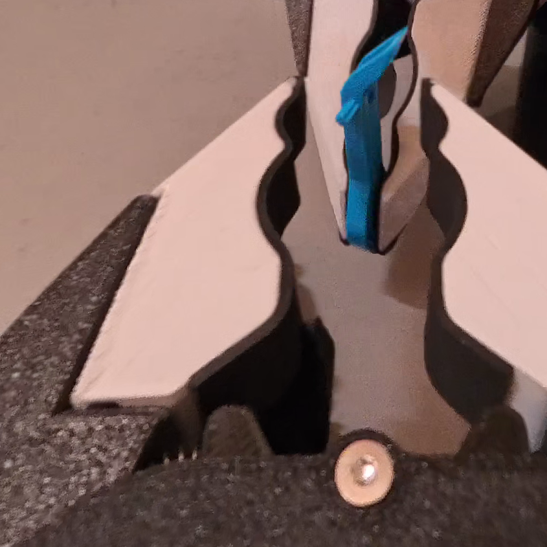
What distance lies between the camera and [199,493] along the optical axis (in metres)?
0.06

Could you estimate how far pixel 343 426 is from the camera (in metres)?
0.20

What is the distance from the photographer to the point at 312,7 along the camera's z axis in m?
0.17

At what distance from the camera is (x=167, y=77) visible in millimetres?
309

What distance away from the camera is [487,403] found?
0.07m

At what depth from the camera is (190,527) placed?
0.06 meters

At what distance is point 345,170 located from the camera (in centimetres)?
18.4
